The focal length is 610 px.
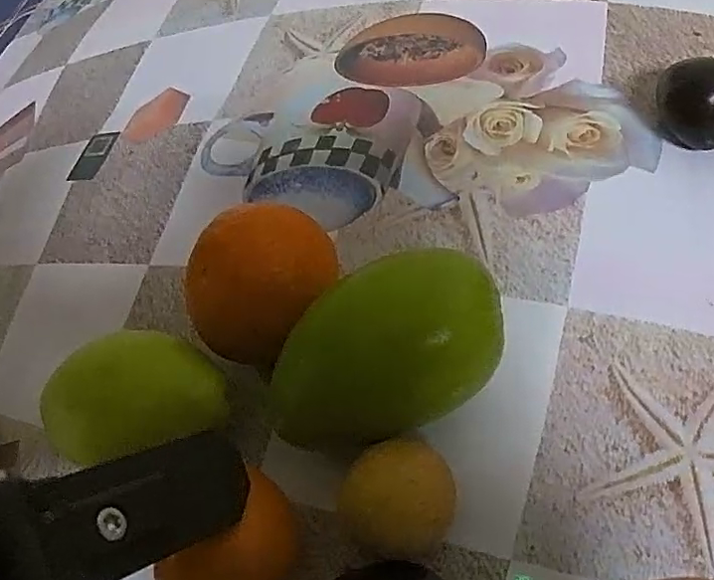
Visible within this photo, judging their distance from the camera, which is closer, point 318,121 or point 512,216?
point 512,216

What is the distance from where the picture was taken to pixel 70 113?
27.0cm

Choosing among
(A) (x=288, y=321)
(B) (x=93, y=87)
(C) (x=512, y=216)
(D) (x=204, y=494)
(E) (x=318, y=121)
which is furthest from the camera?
(B) (x=93, y=87)

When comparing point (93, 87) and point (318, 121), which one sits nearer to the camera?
point (318, 121)

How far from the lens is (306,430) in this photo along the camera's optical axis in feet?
0.412

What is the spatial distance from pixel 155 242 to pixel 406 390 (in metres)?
0.121

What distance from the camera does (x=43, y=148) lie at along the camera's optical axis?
266 mm

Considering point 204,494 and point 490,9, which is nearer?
point 204,494

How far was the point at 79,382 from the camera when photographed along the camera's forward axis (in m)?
0.139

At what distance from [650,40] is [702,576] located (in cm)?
16.2

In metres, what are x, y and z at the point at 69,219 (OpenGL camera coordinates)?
(-0.115, 0.035, -0.229)

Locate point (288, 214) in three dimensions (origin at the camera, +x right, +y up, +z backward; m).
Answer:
(-0.016, 0.019, -0.147)

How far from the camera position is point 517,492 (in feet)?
0.409

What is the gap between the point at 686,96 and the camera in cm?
13.9

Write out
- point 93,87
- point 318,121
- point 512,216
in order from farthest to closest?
point 93,87
point 318,121
point 512,216

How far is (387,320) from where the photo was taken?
0.119 meters

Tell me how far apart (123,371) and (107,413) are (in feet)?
0.035

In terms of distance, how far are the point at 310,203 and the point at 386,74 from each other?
0.056 meters

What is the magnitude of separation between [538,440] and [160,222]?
0.474 feet

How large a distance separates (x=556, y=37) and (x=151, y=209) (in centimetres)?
14.9

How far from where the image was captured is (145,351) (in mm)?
143

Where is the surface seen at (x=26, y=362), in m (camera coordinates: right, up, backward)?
(-0.122, -0.020, -0.201)

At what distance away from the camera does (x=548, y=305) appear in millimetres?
143
